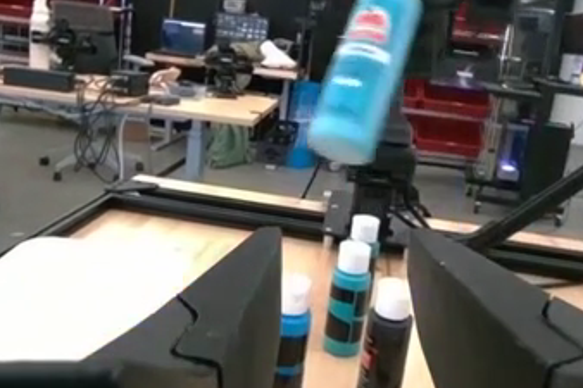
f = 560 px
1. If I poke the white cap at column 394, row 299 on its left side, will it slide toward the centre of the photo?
no
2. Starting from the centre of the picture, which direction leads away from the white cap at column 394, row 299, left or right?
left
